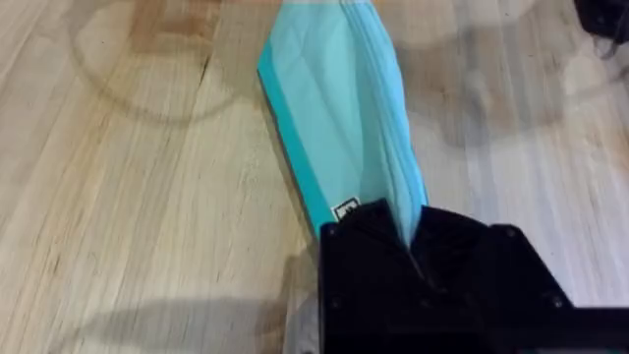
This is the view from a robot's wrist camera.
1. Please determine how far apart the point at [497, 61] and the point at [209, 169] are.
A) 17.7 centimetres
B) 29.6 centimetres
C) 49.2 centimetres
B) 29.6 centimetres
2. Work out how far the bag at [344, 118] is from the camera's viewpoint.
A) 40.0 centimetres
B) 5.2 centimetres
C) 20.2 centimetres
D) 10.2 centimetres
C) 20.2 centimetres
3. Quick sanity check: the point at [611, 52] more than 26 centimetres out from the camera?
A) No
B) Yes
B) Yes
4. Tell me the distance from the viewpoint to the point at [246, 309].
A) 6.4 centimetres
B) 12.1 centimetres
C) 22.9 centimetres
C) 22.9 centimetres
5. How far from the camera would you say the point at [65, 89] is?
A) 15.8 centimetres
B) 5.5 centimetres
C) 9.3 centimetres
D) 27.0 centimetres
D) 27.0 centimetres
